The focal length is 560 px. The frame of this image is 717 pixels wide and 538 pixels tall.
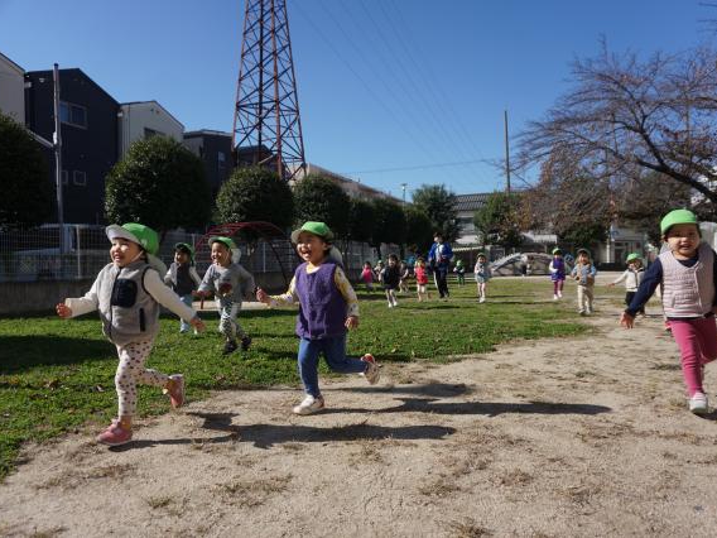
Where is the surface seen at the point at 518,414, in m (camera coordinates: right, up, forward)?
(1.31, -1.20, 4.52)

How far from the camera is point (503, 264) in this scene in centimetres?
4040

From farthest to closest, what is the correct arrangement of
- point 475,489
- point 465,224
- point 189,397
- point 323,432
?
point 465,224 → point 189,397 → point 323,432 → point 475,489

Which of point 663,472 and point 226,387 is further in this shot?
point 226,387

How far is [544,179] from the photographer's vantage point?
20410 millimetres

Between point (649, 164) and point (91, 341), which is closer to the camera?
point (91, 341)

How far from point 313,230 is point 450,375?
2.53m

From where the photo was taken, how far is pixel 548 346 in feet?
26.9

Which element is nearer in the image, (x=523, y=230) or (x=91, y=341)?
(x=91, y=341)

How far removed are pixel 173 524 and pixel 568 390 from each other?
3.94 metres

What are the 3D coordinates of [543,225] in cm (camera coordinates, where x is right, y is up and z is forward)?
(736, 173, 2190)

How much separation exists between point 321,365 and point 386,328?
3.61 m

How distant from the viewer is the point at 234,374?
6.14 metres

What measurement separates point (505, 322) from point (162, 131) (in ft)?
86.6

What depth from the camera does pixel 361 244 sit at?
36694mm

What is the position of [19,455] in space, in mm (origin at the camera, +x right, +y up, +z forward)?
(-2217, -1219, 3692)

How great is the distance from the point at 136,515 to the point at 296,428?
5.03 feet

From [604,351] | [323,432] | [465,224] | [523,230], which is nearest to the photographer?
[323,432]

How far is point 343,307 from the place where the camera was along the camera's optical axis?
4.64 m

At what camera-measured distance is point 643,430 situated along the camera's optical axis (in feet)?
13.3

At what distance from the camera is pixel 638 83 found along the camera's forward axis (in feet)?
58.9

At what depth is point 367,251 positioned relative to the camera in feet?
124

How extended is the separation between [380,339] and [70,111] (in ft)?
79.6
